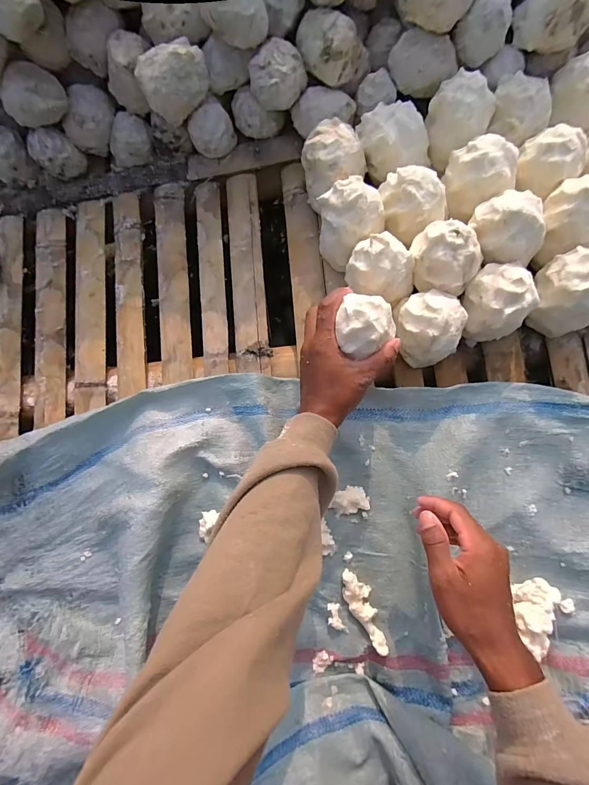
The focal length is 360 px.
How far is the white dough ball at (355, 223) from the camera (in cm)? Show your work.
Endpoints: (344, 179), (343, 272)
Physical span: about 12.7 cm
Span in the image = sqrt((344 - 343)^2 + (272 - 179)^2) = 93 px
Depth = focal length * physical span / span in the image = 360 * 12.7 / 93 = 49.2 cm
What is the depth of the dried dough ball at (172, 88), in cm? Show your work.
Endpoints: (149, 49), (182, 123)
Physical span: about 10.6 cm
Span in the image = sqrt((182 - 149)^2 + (123 - 49)^2) = 81 px
Depth = focal length * physical span / span in the image = 360 * 10.6 / 81 = 47.1 cm
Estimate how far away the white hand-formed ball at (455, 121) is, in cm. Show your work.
Endpoints: (429, 155), (493, 94)
Physical span: about 11.8 cm
Span in the image = sqrt((493 - 429)^2 + (155 - 94)^2) = 88 px
Depth = focal length * physical span / span in the image = 360 * 11.8 / 88 = 48.3 cm
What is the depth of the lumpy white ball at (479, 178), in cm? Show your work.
Endpoints: (469, 141), (469, 220)
Physical span: about 10.0 cm
Span in the image = 220 - 141 = 79 px
Depth = focal length * physical span / span in the image = 360 * 10.0 / 79 = 45.6 cm
